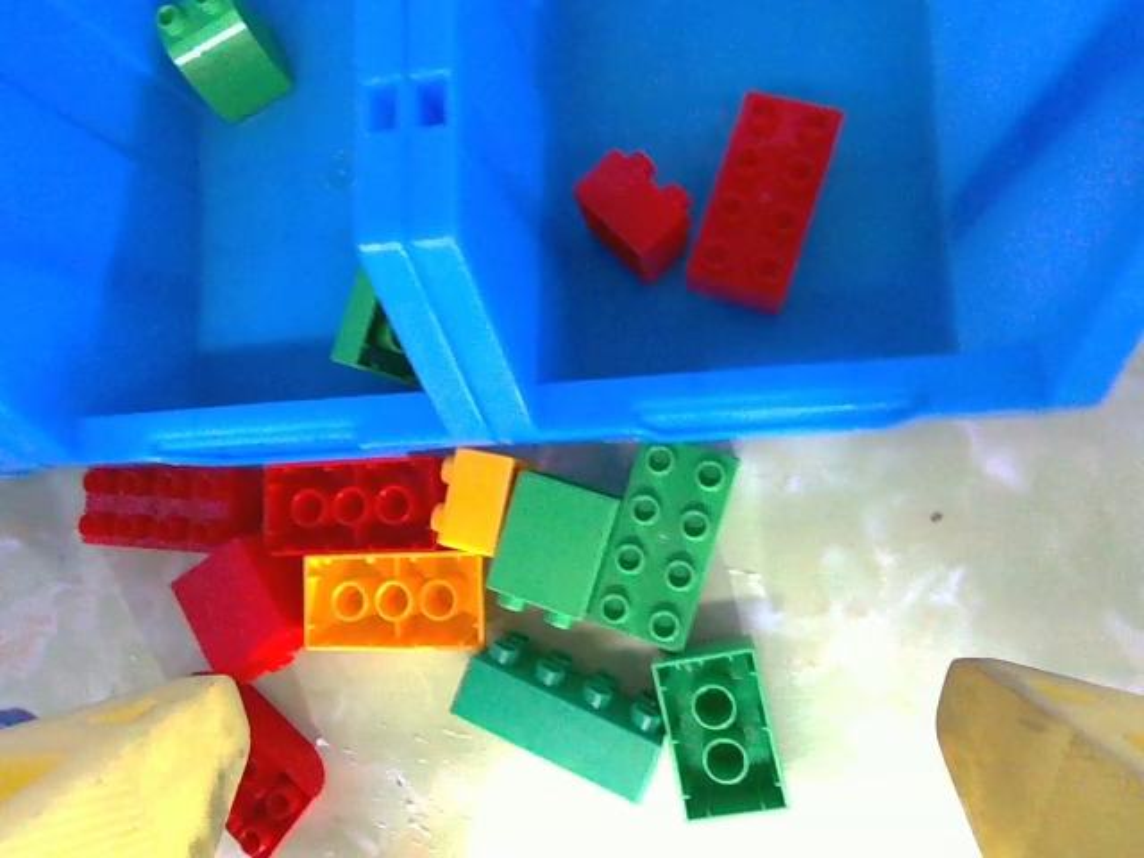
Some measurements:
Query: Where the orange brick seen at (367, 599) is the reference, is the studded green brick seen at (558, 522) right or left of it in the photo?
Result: right
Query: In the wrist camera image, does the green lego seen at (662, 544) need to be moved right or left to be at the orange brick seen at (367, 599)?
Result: left
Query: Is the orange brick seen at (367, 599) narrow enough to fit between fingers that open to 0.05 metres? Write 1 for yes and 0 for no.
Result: 1
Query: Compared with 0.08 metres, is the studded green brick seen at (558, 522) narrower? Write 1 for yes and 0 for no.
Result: 1
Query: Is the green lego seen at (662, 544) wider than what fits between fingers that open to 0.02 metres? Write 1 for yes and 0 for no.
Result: 1
